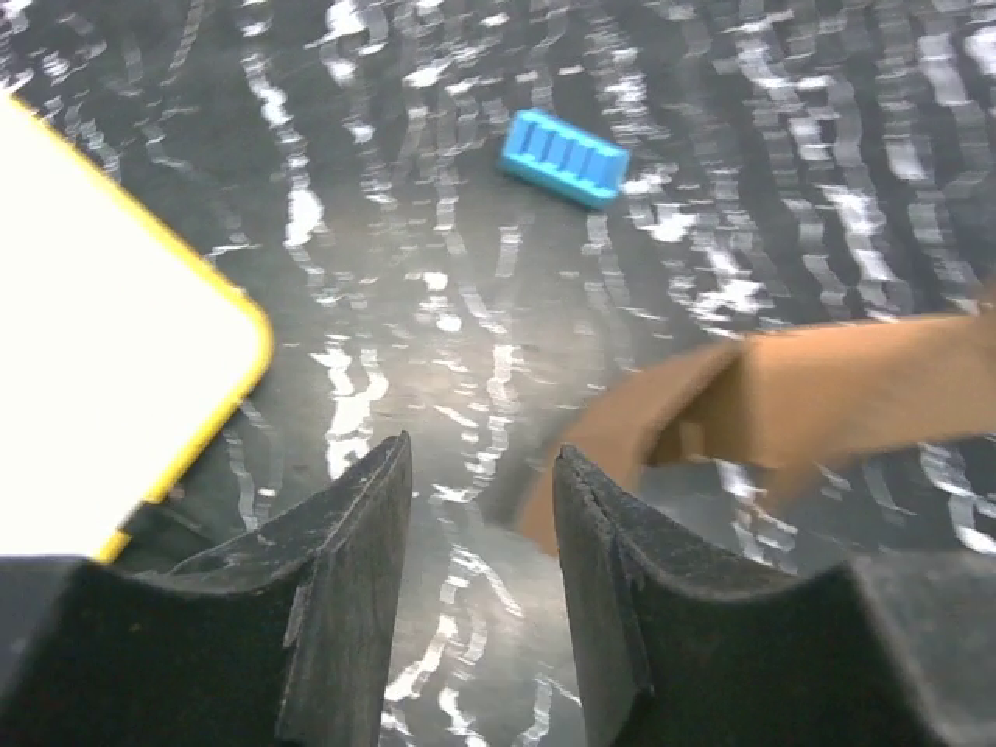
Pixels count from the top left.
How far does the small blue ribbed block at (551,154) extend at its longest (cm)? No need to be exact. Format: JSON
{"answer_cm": 6}
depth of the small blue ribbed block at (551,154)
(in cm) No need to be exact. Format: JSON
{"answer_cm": 31}
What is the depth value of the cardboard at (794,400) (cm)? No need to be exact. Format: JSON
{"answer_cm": 23}
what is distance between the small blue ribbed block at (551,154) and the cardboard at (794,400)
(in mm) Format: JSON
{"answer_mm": 167}
